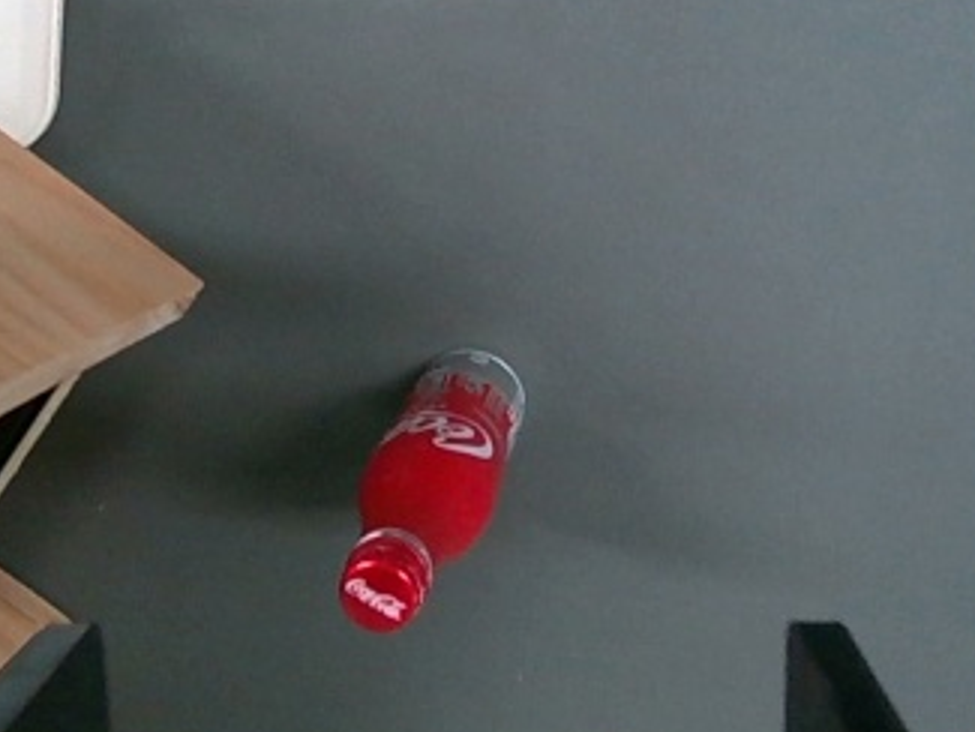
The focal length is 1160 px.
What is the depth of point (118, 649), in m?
0.613
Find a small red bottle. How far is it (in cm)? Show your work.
Pixel: (427, 490)
Edges: (369, 461), (487, 520)
Apparent size = √((487 - 369)² + (520 - 461)²) = 132 px
Real size ≈ 5.0 cm
Distance = focal length × real size / apparent size = 1160 × 5.0 / 132 = 43.9 cm
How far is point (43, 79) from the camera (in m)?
0.543
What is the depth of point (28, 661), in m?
0.127
